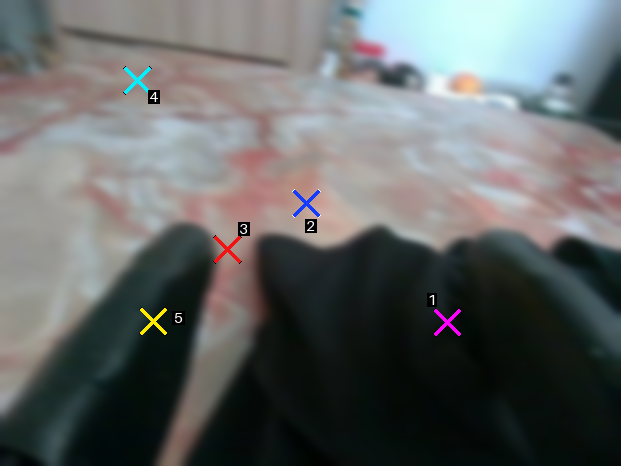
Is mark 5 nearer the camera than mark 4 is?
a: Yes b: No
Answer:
a
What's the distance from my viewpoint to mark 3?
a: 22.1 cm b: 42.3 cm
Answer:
a
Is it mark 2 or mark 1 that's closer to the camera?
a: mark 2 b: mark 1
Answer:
b
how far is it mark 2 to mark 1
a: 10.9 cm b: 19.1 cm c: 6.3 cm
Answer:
b
